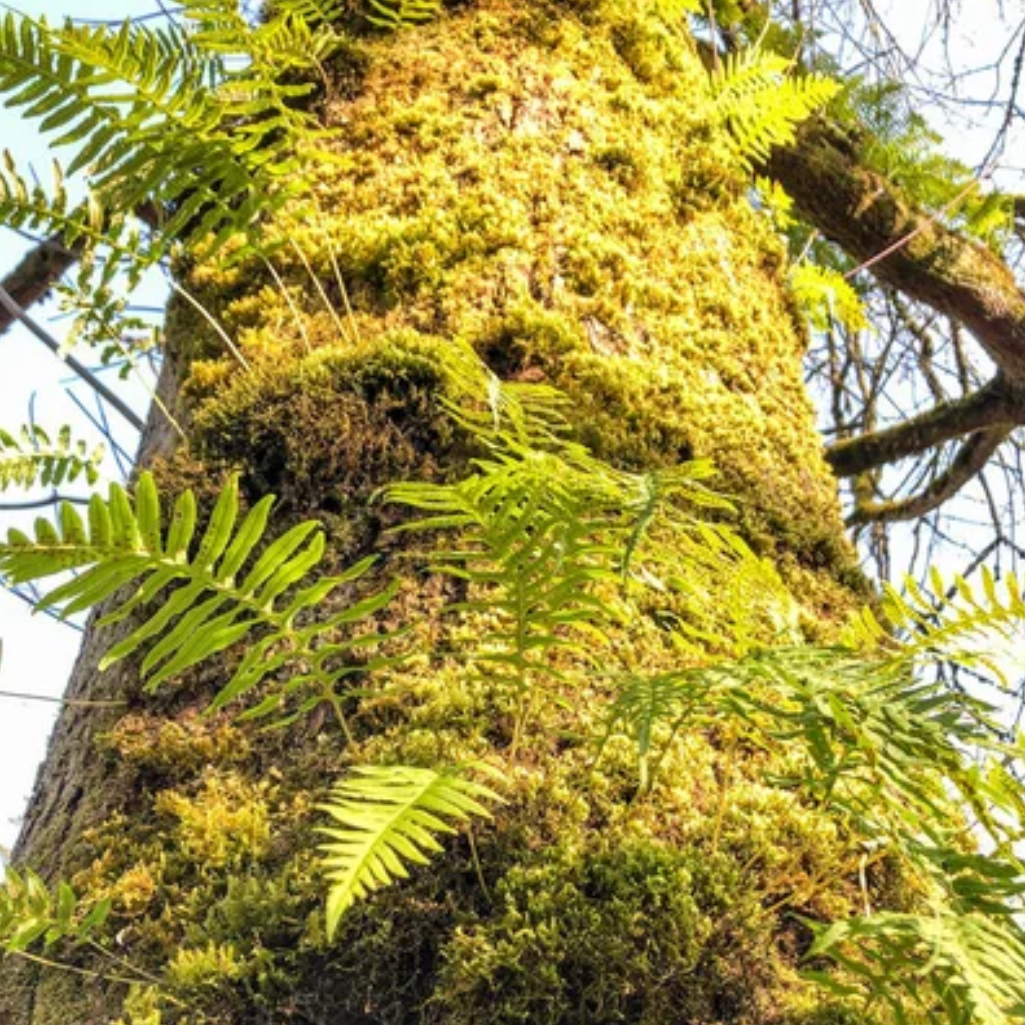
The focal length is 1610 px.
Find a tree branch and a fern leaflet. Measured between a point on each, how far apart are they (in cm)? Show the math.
Tree branch: at (930, 428), depth ≈ 282.6 cm
Fern leaflet: at (392, 826), depth ≈ 92.9 cm
Difference in the image plane ≈ 90.8 cm
Depth difference = 282.6 - 92.9 = 189.7 cm
Straight-line distance = √(difference in the image plane² + depth difference²) = √(90.8² + 189.7²) = 210.3 cm
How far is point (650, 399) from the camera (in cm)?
142.7
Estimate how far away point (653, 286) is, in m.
1.542
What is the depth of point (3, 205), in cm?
136.2
